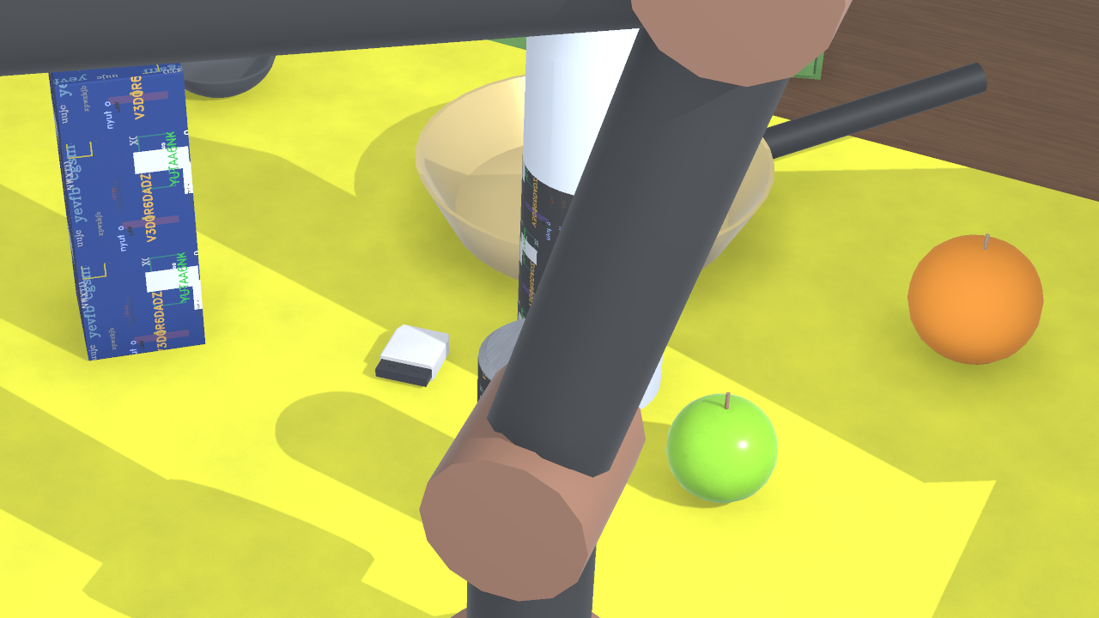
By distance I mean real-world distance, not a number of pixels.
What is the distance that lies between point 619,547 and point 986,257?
0.296m

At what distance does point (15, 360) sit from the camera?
1199mm

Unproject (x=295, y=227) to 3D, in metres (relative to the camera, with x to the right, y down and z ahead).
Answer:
(-0.169, -0.054, 1.327)

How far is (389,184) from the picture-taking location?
4.511ft

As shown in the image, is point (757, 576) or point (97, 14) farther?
point (757, 576)

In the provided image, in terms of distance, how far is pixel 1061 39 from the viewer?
360.6 cm

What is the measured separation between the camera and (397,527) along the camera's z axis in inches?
42.89

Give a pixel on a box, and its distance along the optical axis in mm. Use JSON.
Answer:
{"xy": [130, 207], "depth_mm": 1147}

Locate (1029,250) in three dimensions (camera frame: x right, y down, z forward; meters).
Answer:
(0.323, -0.039, 1.336)

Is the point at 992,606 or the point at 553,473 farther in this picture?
the point at 992,606

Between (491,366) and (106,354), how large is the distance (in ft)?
1.000

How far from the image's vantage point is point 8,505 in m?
1.092

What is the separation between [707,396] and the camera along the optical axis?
1107 mm

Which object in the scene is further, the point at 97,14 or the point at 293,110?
the point at 293,110

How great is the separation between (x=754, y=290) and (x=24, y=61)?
0.619 metres

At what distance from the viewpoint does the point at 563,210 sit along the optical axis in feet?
3.578

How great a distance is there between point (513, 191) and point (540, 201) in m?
0.267

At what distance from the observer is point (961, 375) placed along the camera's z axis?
4.001 feet
